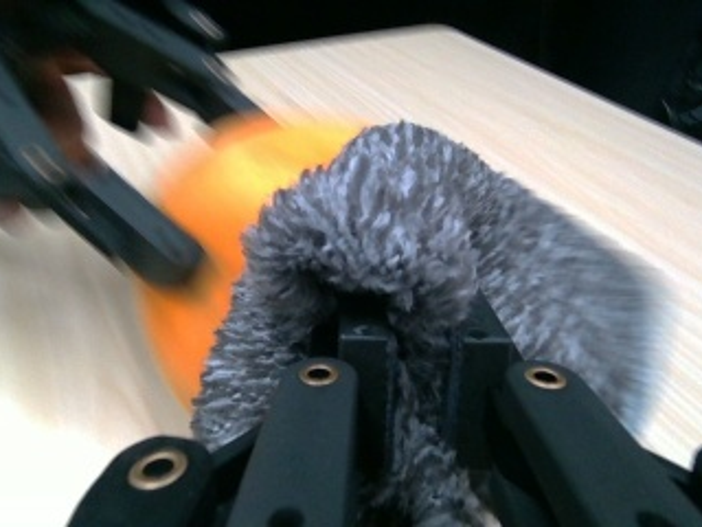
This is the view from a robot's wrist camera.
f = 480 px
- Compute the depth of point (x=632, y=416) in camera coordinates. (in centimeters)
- 9.8 cm from the camera.
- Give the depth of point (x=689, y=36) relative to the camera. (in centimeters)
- Looks like 129.7 cm.
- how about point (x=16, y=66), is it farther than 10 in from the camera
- no
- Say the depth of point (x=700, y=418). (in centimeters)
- Point (x=700, y=418) sits about 22.6 cm away.
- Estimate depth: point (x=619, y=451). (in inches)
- Depth: 2.1 in.
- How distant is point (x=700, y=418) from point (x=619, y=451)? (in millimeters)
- Roughly 229 mm.
